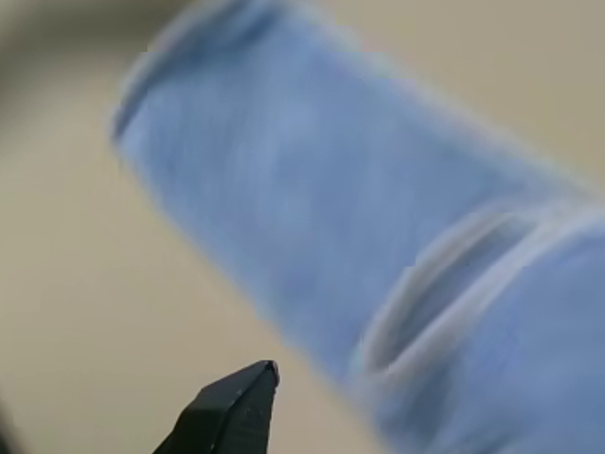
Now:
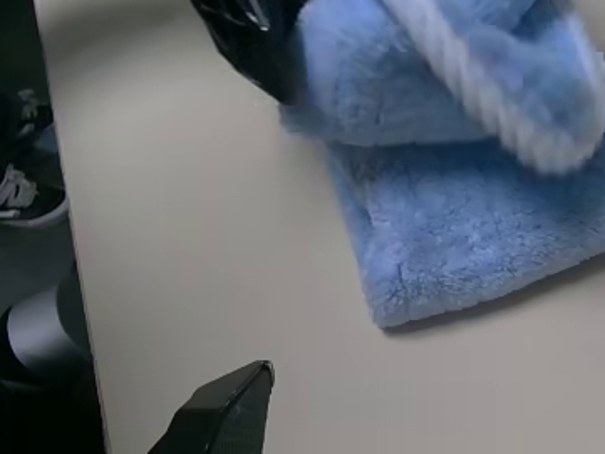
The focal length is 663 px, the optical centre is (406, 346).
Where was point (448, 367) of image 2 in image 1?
[350, 429]
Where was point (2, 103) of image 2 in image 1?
out of view
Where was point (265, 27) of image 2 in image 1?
moved
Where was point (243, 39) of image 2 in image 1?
moved
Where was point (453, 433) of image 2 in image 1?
out of view
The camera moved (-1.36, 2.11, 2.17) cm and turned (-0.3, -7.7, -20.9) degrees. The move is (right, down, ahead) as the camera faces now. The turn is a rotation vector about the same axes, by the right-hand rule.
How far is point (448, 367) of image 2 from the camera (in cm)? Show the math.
In image 1: (350, 429)
Lens distortion: small
With the camera's turn undone = (350, 429) rotated by (0.3, 7.7, 20.9) degrees = (412, 416)
Parallax in y = 416 − 367 = 49 px
Pixels from centre = 416 − 346 = 70 px
Depth = (focal length × move down − pixels from centre × move ahead) / parallax = (663 × 2.11 − 70 × 2.17) / 49 = (1398.93 − 151.9) / 49 = 1247.03 / 49 = 25.4 cm
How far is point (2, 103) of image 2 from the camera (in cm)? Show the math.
In image 1: out of view, so can't triangulate
Estimated depth ≈ 126.7 cm
